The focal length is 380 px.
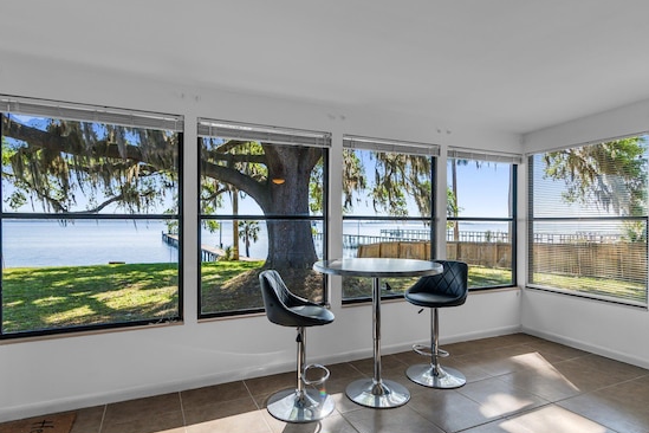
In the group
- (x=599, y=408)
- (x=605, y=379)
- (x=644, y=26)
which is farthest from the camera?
(x=605, y=379)

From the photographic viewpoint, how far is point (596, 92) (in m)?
3.34

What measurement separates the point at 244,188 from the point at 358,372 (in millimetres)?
1940

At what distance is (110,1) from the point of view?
195 centimetres

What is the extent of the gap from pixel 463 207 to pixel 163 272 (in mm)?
3286

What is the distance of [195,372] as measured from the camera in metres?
3.04

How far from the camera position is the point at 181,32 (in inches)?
89.0

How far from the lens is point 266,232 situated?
3478 mm

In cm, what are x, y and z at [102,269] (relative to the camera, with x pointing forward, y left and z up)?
(291, 175, -42)

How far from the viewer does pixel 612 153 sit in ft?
12.8

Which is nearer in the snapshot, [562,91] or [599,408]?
[599,408]

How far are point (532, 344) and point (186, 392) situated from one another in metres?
3.59

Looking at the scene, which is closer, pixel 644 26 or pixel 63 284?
pixel 644 26

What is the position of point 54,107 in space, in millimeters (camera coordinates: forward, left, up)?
(2684, 1940, 784)

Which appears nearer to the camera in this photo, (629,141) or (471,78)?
(471,78)

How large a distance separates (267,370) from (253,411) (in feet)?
2.18

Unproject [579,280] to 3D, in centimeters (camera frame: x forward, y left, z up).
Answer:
(417, -278, -71)

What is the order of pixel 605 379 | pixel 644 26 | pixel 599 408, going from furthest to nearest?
1. pixel 605 379
2. pixel 599 408
3. pixel 644 26

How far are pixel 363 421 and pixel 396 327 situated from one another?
1.51 metres

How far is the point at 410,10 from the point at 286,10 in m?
0.66

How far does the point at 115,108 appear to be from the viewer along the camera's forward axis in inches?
112

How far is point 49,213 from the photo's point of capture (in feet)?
8.94

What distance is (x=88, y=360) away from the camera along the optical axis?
272cm
